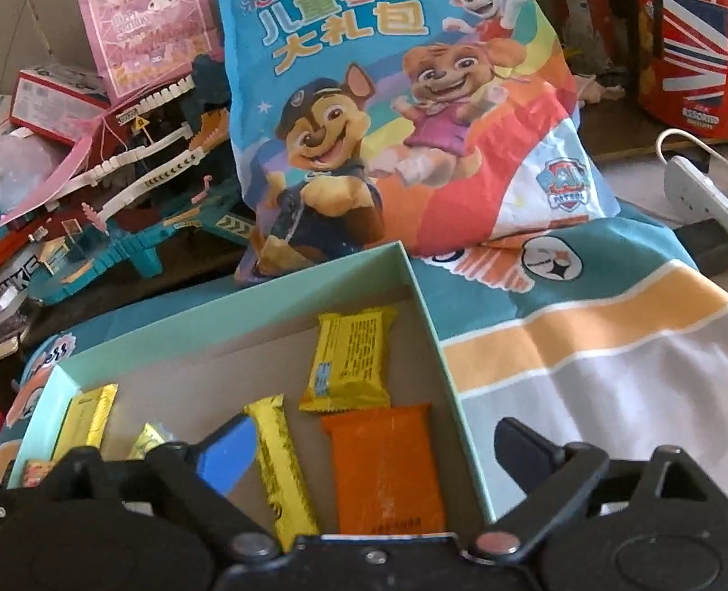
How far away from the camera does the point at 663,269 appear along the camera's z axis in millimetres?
255

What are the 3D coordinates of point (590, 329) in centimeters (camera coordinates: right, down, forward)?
(16.3, 2.3, 26.7)

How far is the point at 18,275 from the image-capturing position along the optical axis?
0.605m

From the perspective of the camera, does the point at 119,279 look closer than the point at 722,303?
No

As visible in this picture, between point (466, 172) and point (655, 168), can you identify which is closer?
point (466, 172)

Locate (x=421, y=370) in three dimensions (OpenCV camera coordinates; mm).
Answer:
(39, 50, 277)

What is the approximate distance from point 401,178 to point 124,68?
0.538 metres

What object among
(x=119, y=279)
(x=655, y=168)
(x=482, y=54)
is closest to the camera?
(x=482, y=54)

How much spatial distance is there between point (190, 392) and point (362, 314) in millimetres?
165

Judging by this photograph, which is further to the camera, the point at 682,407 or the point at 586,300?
the point at 586,300

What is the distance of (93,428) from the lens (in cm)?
31.0

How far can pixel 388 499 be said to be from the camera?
0.198 metres

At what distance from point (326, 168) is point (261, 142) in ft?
0.368

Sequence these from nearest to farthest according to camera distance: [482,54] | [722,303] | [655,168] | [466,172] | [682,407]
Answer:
[682,407]
[722,303]
[466,172]
[482,54]
[655,168]

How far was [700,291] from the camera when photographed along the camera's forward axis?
0.233m

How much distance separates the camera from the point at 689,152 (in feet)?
1.358

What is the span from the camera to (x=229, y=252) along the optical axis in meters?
0.494

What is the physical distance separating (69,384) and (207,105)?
43.2 centimetres

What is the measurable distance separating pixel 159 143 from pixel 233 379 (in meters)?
0.449

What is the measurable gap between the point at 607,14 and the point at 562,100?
0.442m

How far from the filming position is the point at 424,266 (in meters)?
0.376

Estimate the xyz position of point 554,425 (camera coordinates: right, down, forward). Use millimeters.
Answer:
(115, 77, 224)

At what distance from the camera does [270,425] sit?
0.853ft
